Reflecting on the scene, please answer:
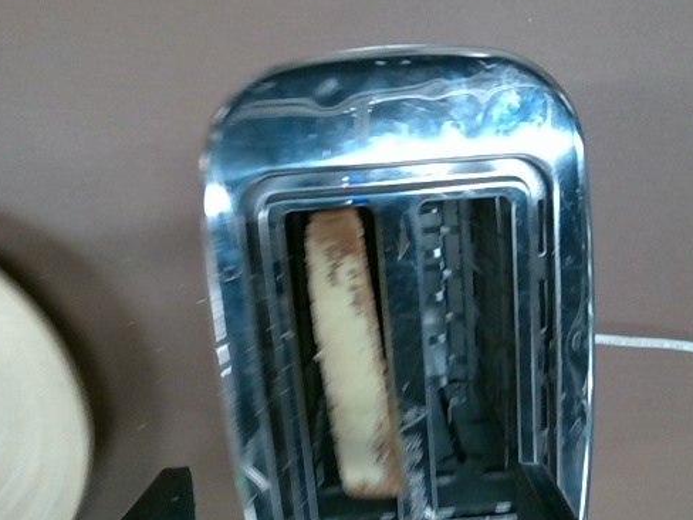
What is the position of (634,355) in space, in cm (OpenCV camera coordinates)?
(21.6, 7.2, 39.3)

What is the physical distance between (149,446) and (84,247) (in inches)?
6.14

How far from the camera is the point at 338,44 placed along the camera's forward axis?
1.210 ft

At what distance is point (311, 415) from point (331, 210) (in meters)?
0.09

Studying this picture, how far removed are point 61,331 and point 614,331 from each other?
0.41 metres

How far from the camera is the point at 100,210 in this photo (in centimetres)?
39.6

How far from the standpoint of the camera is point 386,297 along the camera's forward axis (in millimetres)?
217

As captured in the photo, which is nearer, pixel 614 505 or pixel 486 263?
pixel 486 263

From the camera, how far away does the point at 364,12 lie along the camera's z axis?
36.4 cm

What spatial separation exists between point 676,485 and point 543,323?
302mm

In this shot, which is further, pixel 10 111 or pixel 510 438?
pixel 10 111

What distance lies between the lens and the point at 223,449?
16.65 inches

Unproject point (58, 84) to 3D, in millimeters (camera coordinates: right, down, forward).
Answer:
(-190, -116, 383)

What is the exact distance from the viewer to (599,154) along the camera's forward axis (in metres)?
0.37

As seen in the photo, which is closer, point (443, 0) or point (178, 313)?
point (443, 0)

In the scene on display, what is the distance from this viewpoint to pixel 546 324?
221mm

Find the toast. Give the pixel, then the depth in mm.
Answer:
(350, 353), 193 mm

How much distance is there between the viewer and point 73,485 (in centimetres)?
38.8
